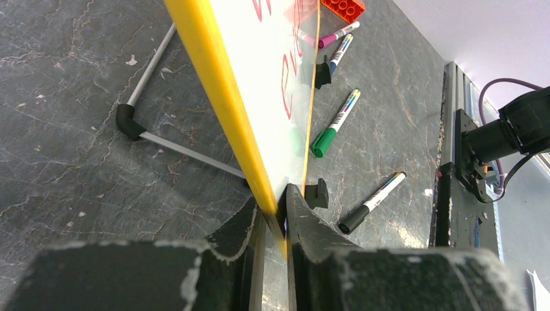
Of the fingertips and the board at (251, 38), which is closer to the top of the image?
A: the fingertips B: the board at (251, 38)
B
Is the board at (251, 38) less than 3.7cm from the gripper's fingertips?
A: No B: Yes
A
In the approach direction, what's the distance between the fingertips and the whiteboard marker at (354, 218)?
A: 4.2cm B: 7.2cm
A
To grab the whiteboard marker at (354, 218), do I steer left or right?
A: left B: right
B
